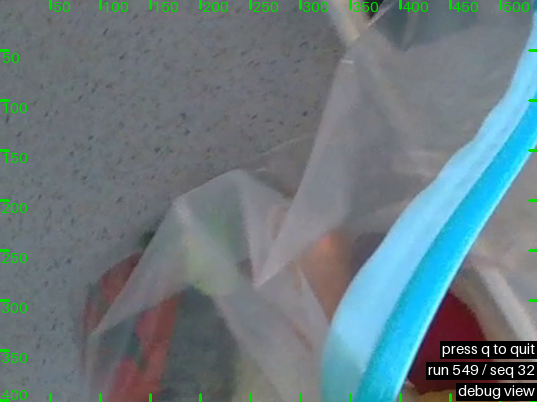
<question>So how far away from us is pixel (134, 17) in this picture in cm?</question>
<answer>41.4cm.</answer>
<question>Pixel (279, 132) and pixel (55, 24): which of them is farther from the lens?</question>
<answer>Pixel (55, 24).</answer>
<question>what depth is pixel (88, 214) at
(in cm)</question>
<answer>39.0cm.</answer>
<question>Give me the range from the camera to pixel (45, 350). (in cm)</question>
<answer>37.9cm.</answer>
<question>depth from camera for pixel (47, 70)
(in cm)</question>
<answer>43.1cm.</answer>
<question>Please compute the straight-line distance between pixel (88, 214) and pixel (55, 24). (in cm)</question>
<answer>14.3cm.</answer>
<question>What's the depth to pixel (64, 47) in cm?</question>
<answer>43.0cm.</answer>
